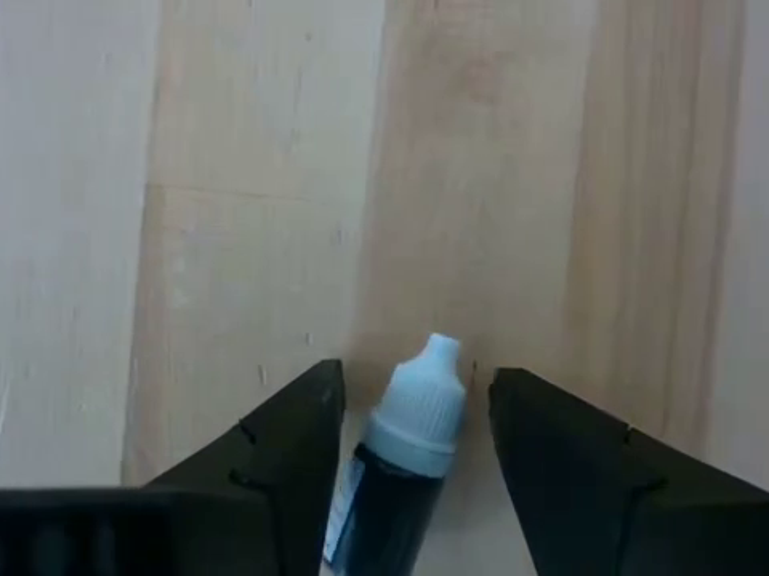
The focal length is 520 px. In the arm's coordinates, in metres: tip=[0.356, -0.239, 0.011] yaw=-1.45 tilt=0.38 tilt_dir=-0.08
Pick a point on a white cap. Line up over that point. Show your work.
White cap: pixel (417, 415)
Going straight down, the gripper lands at: (417, 385)
Offset right in the image ≈ -0.001 m
Offset up in the image ≈ -0.004 m
Image right, in the arm's axes = (cos(yaw), sin(yaw)) = (cos(-1.45), sin(-1.45)) = (0.121, -0.993)
Image up, in the arm's axes = (-sin(yaw), cos(yaw)) = (0.993, 0.121)
Move = offset right · image right + offset up · image up = -0.001 · (0.121, -0.993) + (-0.004) · (0.993, 0.121) = (-0.004, 0.001) m
Target = tip + move = (0.356, -0.239) + (-0.004, 0.001) = (0.352, -0.238) m
Distance to move = √((-0.004)² + 0.001²) = 0.004 m
Already lined up (within 0.02 m)? 0.004 < 0.02, so yes
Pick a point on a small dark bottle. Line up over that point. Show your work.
Small dark bottle: pixel (399, 466)
Going straight down, the gripper lands at: (417, 385)
Offset right in the image ≈ -0.005 m
Offset up in the image ≈ -0.014 m
Image right, in the arm's axes = (cos(yaw), sin(yaw)) = (cos(-1.45), sin(-1.45)) = (0.121, -0.993)
Image up, in the arm's axes = (-sin(yaw), cos(yaw)) = (0.993, 0.121)
Move = offset right · image right + offset up · image up = -0.005 · (0.121, -0.993) + (-0.014) · (0.993, 0.121) = (-0.015, 0.003) m
Target = tip + move = (0.356, -0.239) + (-0.015, 0.003) = (0.341, -0.236) m
Distance to move = √((-0.015)² + 0.003²) = 0.015 m
Already lined up (within 0.02 m)? 0.015 < 0.02, so yes
